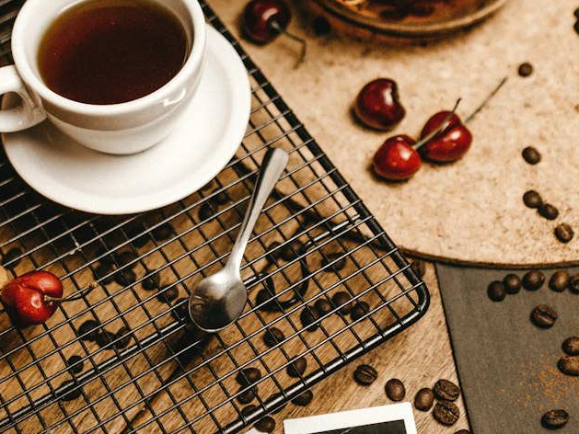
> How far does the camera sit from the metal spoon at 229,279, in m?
Somewhere near 0.589 metres.
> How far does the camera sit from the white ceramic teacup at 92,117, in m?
Somewhere near 0.568 metres.
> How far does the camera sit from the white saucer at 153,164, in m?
Somewhere near 0.616 metres.
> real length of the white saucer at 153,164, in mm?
It measures roughly 105 millimetres.
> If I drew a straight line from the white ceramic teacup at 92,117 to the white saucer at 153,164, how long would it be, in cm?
roughly 5.7 centimetres
